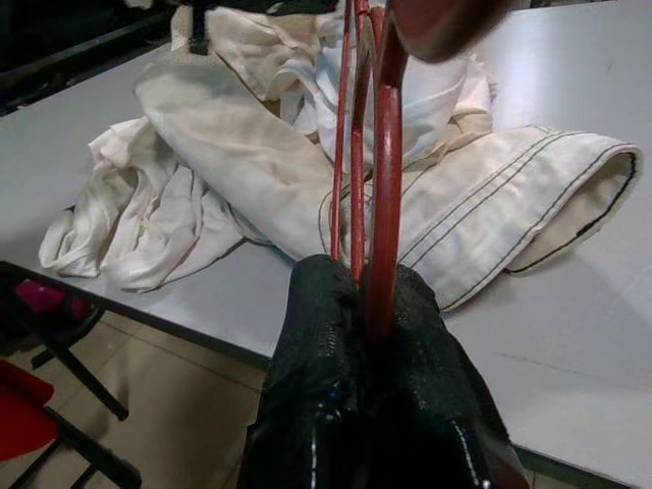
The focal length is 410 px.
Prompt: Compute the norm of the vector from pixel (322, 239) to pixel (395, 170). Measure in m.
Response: 0.146 m

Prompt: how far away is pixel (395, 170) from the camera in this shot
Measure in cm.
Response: 6.0 cm

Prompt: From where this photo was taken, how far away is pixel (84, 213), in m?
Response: 0.316 m

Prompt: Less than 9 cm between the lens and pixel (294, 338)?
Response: Yes

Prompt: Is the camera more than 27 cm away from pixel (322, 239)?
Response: No

